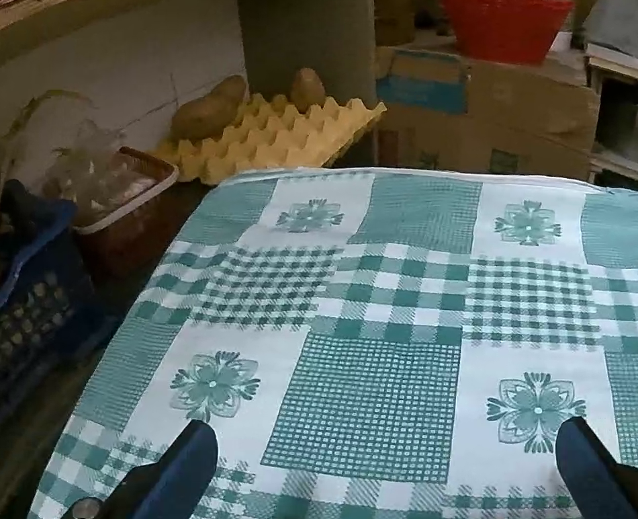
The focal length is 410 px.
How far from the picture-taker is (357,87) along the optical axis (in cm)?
64.5

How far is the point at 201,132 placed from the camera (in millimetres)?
584

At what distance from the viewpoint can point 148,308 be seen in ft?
0.84

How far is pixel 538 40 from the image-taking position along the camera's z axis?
544mm

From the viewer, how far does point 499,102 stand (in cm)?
55.1

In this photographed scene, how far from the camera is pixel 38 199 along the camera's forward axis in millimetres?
358

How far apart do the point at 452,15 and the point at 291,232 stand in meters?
0.53

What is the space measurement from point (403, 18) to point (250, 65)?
0.31 metres

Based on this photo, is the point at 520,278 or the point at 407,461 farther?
the point at 520,278

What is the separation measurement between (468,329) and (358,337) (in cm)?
5.8

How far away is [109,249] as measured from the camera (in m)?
0.37

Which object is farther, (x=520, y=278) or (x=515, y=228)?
(x=515, y=228)

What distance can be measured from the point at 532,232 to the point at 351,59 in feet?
1.58

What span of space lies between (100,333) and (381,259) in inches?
10.78

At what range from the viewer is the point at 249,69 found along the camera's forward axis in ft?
2.43

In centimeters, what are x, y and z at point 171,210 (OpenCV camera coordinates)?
(-15.5, -5.3, 41.6)

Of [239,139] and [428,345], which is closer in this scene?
[428,345]

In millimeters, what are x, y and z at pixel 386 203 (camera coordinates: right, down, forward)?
(49, -42, 302)

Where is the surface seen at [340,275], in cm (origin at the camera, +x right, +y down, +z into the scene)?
(1.3, 1.0, 25.1)

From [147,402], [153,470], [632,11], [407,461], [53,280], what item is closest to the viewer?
[153,470]

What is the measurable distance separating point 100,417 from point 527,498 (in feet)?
0.70

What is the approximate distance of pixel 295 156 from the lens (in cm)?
51.4

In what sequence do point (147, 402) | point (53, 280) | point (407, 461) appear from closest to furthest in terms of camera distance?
point (407, 461) < point (147, 402) < point (53, 280)
